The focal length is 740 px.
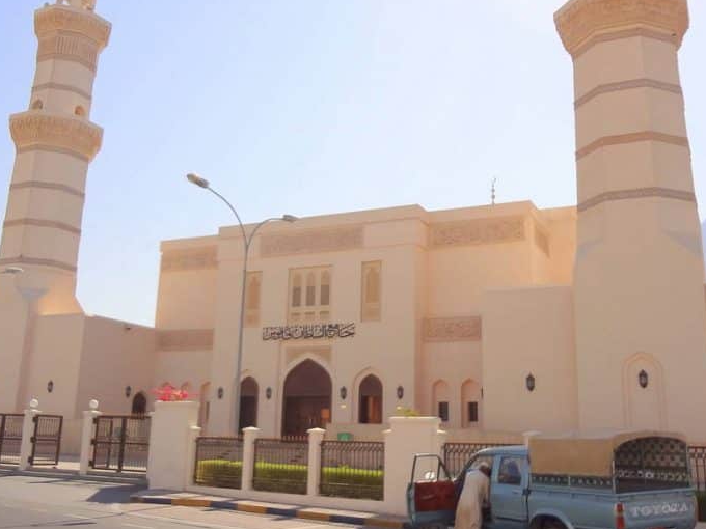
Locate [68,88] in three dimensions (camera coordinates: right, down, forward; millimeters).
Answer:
(-11361, -7017, 29193)

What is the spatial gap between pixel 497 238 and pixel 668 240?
7.95m

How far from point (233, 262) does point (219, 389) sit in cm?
479

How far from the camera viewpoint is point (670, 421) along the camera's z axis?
17223 millimetres

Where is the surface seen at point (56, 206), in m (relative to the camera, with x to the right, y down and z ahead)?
(-11.43, -2.23, 28.53)

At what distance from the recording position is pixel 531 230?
988 inches

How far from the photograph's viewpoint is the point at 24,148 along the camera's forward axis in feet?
94.9

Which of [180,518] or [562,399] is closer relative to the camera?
[180,518]

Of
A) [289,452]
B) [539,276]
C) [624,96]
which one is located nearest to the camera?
[289,452]

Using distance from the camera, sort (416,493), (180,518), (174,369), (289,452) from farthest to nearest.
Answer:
(174,369) → (289,452) → (180,518) → (416,493)

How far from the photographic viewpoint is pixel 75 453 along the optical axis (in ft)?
86.6

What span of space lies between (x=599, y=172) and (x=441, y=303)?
28.2ft

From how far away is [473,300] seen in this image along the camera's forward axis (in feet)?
82.8

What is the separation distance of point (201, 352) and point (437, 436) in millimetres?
18565

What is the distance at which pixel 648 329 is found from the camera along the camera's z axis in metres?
17.6

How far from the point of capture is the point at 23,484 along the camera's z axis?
17.2 m

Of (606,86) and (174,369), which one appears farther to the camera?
(174,369)

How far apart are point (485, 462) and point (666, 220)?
10.8 metres

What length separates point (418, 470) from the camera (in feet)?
45.1

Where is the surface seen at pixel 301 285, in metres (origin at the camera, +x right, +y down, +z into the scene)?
(-1.92, 0.78, 27.84)

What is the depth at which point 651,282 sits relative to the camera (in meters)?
17.7

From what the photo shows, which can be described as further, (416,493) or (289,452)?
(289,452)

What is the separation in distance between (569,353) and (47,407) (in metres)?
19.0
